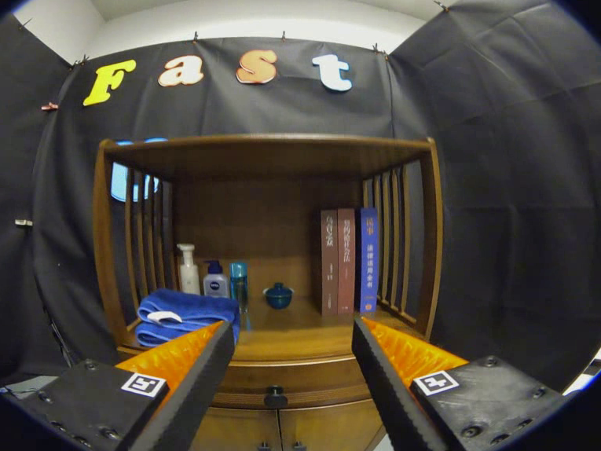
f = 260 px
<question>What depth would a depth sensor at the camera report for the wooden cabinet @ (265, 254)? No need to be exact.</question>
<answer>It's roughly 68 centimeters from the lens.</answer>
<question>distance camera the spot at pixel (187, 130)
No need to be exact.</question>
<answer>About 98 centimeters.</answer>
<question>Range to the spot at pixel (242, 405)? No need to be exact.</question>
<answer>33 centimeters from the camera.</answer>
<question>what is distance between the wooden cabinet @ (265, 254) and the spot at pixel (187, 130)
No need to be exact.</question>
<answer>It's about 76 centimeters.</answer>
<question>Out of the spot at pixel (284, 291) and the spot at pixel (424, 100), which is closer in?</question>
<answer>Closer: the spot at pixel (284, 291)</answer>
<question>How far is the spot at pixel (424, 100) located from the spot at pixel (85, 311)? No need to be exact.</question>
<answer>About 200 centimeters, straight-line.</answer>
